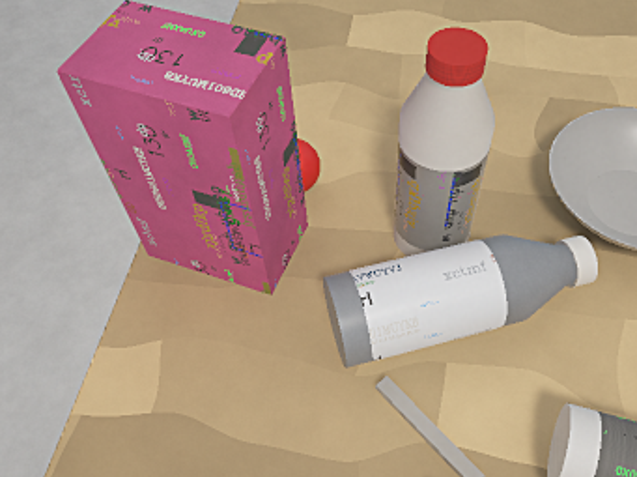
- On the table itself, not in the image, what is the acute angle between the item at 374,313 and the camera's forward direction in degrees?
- 81 degrees
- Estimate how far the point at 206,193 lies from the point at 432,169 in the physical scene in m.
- 0.124 m
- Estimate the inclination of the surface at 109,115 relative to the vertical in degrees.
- 0 degrees
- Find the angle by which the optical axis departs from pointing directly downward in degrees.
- 36 degrees
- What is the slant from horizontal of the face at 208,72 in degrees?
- 0 degrees
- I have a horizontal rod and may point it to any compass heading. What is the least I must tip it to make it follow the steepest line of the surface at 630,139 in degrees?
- 38 degrees
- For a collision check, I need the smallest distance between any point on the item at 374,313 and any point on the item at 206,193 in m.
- 0.036 m
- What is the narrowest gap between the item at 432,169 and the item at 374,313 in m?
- 0.011 m
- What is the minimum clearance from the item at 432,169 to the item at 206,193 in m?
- 0.059 m
